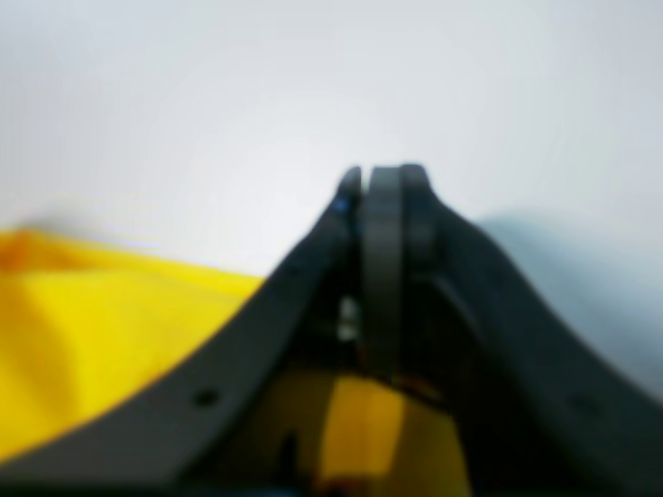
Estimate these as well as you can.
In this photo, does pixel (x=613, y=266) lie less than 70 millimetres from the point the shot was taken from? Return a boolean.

false

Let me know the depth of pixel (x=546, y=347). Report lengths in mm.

about 65 millimetres

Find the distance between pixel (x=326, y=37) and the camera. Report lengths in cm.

about 16.1 centimetres

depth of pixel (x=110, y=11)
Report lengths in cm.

about 19.8 centimetres

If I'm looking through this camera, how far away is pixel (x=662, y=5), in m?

about 0.122 metres

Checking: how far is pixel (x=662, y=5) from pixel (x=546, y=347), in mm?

about 116 millimetres

